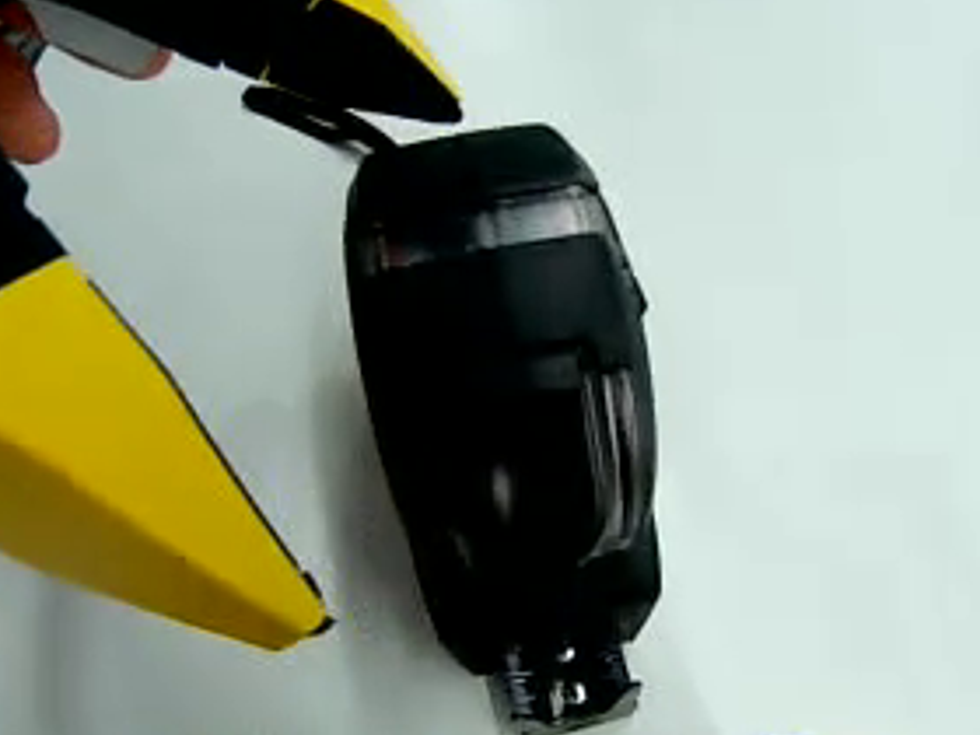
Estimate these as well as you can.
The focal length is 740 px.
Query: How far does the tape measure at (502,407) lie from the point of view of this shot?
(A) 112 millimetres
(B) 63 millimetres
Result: (A) 112 millimetres
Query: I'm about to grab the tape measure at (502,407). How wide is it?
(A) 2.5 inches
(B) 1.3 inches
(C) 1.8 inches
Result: (C) 1.8 inches
